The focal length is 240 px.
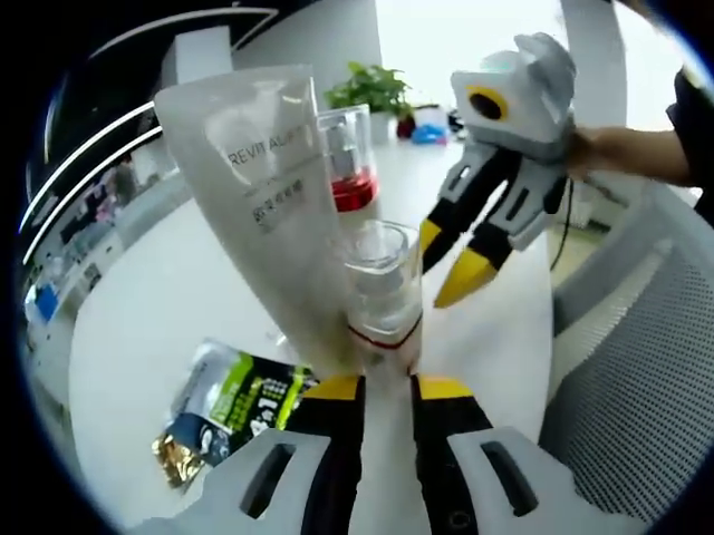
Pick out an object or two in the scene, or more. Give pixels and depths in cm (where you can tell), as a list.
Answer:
- white tabletop [145, 323]
- small clear-capped bottle [383, 295]
- red-collared pump bottle [348, 167]: 9.6 cm
- tall white tube [268, 190]: 6.0 cm

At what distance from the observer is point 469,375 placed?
0.15 metres

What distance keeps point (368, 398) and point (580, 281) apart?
0.714ft

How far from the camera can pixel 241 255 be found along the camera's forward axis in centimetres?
6.1

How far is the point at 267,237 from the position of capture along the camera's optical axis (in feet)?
0.21

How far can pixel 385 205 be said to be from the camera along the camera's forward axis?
0.37 metres

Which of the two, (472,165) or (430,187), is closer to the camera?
(472,165)

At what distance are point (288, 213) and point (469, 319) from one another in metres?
0.17

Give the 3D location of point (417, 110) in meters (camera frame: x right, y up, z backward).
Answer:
(0.142, 0.602, -0.716)

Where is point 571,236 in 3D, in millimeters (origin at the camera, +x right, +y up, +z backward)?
(1532, 297, -1410)

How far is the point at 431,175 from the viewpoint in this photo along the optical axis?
47.0cm

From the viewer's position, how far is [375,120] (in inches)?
29.65

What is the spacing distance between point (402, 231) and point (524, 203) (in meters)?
0.10

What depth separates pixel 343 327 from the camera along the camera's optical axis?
105 millimetres

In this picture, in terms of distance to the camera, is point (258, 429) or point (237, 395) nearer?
point (258, 429)

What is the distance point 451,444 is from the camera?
0.06 metres

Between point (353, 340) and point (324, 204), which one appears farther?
point (353, 340)

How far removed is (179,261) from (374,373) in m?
0.46
